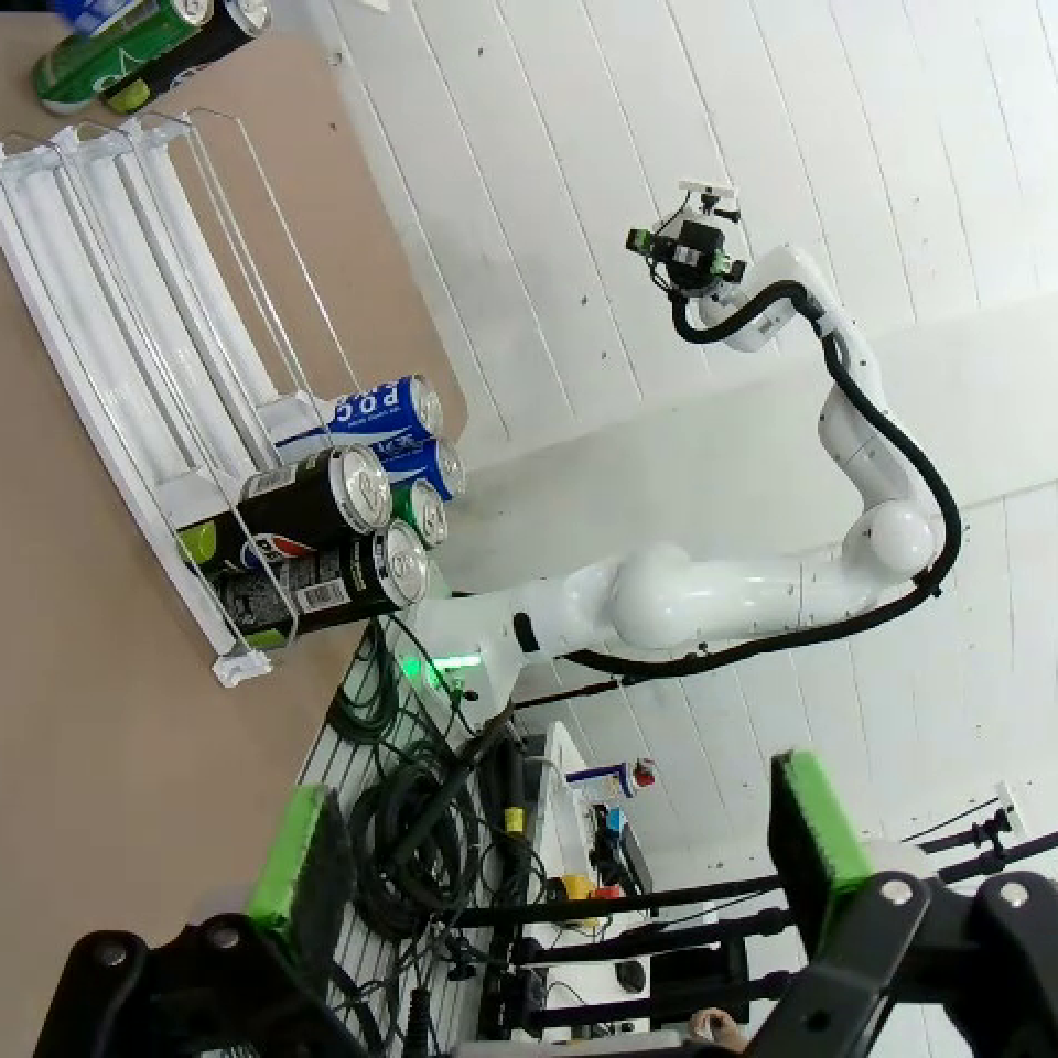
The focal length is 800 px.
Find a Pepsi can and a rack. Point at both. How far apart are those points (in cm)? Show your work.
Pepsi can: pixel (298, 508), depth ≈ 44.0 cm
Rack: pixel (102, 210), depth ≈ 45.0 cm
Gap in the image plane ≈ 26.8 cm
Depth gap = 45.0 - 44.0 = 1.0 cm
Straight-line distance = sqrt(gap in the image plane^2 + depth gap^2) = sqrt(26.8^2 + 1.0^2) = 26.8 cm
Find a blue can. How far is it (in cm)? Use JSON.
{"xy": [435, 461], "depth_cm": 59.4}
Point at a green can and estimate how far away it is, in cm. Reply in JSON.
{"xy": [78, 67], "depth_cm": 38.2}
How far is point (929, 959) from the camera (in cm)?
9.1
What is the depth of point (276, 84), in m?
0.746
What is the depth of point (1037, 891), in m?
0.089
